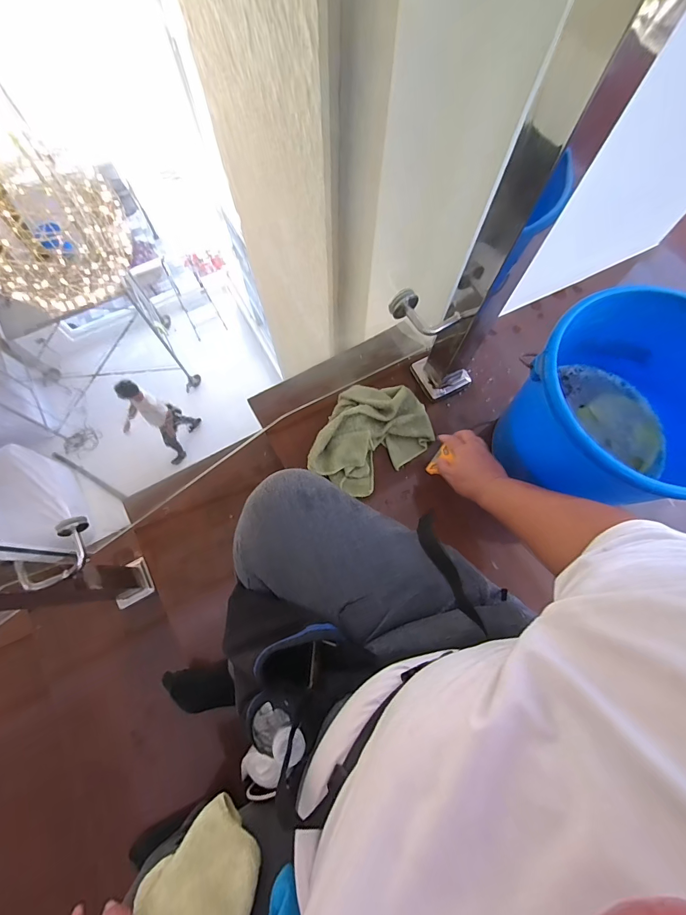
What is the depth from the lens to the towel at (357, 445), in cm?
62.4
